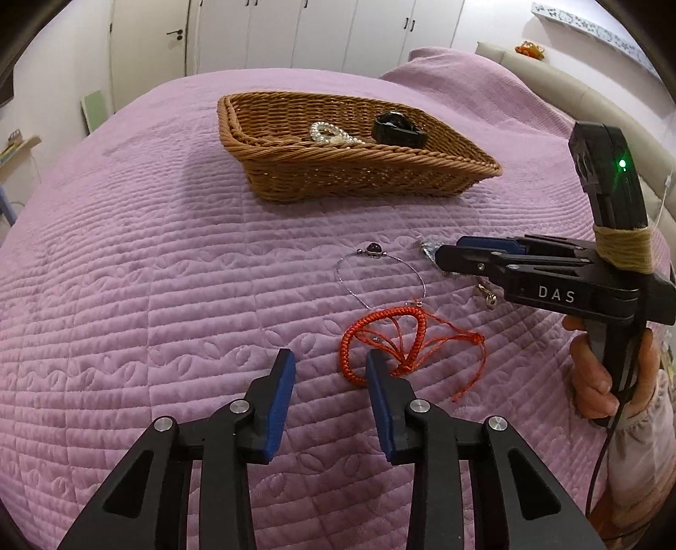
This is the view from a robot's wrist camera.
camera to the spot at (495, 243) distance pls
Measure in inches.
6.8in

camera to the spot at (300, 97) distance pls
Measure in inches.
9.9in

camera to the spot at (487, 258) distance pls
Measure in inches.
5.7in

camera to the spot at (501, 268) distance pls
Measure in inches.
5.2in

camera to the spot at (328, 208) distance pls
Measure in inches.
8.2in

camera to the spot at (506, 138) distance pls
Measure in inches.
25.2in

